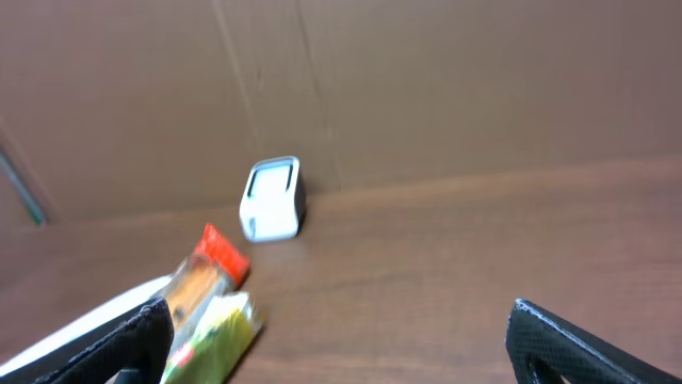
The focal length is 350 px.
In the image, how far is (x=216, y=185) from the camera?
736 mm

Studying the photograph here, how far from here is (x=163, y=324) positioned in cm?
9.1

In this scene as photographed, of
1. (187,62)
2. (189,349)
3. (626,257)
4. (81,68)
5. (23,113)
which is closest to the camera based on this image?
(189,349)

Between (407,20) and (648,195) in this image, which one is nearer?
(648,195)

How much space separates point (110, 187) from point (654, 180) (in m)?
1.027

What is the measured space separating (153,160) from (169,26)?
0.283 m

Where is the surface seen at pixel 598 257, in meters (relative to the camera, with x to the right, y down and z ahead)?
(0.272, 0.070, 0.357)

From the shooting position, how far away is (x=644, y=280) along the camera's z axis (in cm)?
31.9

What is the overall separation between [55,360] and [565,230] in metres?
0.473

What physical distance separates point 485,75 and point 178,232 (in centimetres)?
60.4

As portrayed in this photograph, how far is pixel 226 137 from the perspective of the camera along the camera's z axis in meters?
0.682

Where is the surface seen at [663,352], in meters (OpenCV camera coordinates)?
(0.242, 0.120, 0.256)

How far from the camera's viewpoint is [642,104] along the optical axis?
50.6cm

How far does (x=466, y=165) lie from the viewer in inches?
23.65

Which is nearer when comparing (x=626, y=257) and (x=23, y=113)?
(x=626, y=257)

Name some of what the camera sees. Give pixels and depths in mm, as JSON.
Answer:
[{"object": "brown cardboard wall", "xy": [426, 85], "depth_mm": 561}]

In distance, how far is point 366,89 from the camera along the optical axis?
584mm

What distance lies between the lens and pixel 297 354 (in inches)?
12.91
